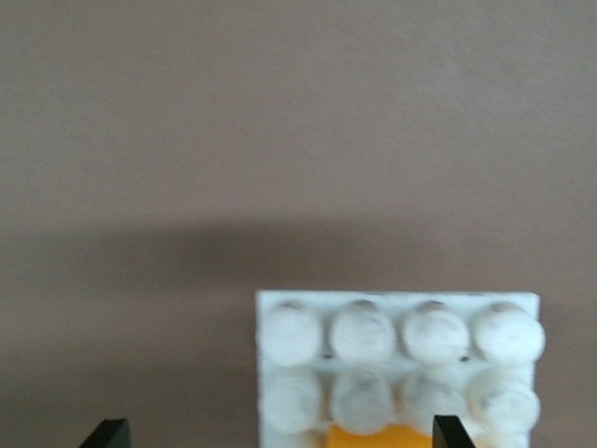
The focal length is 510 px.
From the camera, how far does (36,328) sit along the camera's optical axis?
25.2 centimetres

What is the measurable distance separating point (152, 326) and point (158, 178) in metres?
0.071

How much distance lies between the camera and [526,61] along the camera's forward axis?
21.6 cm

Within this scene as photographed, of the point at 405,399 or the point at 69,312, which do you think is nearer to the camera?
the point at 405,399

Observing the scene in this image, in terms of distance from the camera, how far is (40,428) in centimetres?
25.9

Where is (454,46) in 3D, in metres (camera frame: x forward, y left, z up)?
(0.218, -0.067, 0.076)

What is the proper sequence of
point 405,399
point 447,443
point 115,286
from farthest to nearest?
point 115,286 > point 405,399 > point 447,443

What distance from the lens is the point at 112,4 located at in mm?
229

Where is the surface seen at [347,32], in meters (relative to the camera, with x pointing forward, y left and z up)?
(0.222, -0.021, 0.083)

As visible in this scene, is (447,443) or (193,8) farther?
(193,8)

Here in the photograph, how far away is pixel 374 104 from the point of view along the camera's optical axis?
22.4 centimetres

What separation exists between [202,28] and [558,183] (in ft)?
0.561

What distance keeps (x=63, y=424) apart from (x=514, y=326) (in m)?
0.222

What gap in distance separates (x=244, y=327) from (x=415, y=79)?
0.137m

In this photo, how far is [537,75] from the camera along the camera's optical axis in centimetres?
21.6

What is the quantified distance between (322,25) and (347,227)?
89 millimetres

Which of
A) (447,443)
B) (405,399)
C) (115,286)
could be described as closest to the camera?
(447,443)

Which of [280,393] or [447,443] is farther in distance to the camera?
[280,393]

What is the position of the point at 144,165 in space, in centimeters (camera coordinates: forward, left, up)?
(23.7, 7.1, 2.7)

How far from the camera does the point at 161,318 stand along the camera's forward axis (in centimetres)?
24.6

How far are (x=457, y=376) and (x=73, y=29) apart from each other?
0.230 metres

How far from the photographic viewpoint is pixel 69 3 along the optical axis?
23.0 cm

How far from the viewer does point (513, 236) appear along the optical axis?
226 mm
